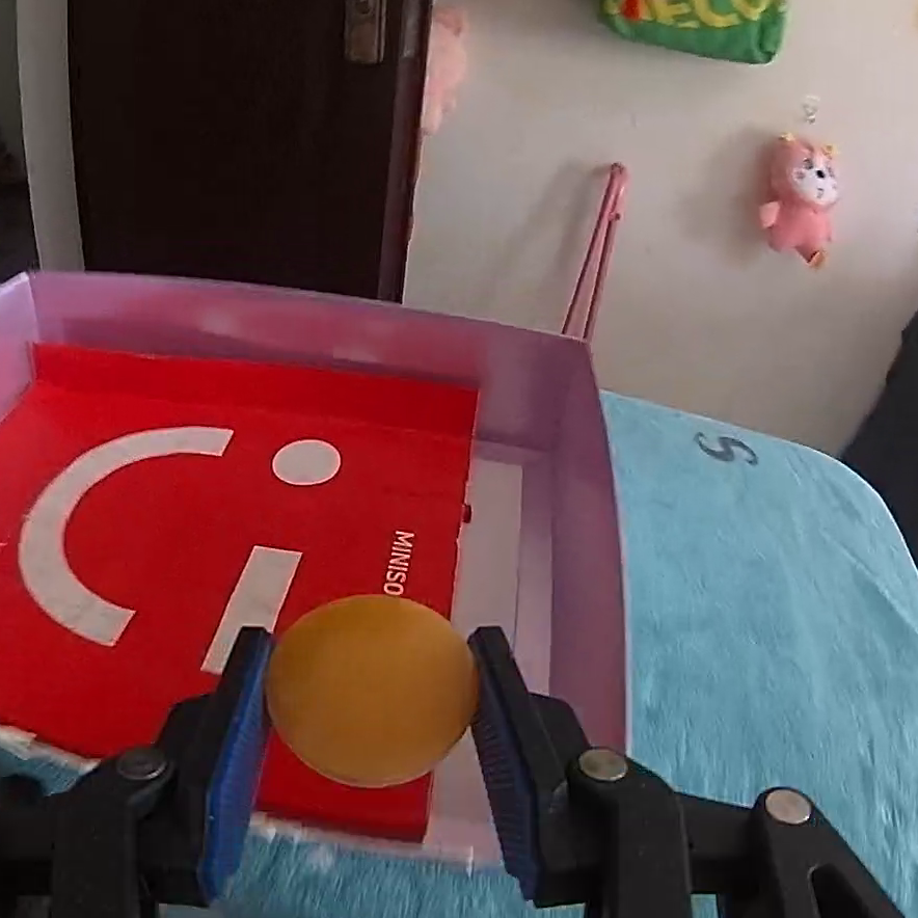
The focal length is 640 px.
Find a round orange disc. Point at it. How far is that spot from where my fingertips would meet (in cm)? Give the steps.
Where the fingertips would meet: at (373, 659), depth ≈ 12.9 cm
Round orange disc: at (369, 689), depth ≈ 10.4 cm
Forward = object depth − fingertip depth = 10.4 − 12.9 = -2.5 cm
Right of the fingertips ≈ -0.1 cm
Down from the fingertips ≈ -0.2 cm
Straight-line distance = √(forward² + right² + down²) = √((-2.5)² + (-0.1)² + (-0.2)²) = 2.5 cm
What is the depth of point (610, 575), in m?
0.179
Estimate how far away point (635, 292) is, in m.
1.148
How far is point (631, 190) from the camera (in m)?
1.028
